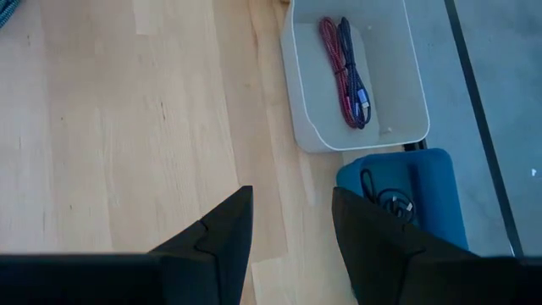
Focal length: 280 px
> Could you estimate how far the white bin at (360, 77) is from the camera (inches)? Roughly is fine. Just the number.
15
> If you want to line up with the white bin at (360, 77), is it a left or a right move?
right
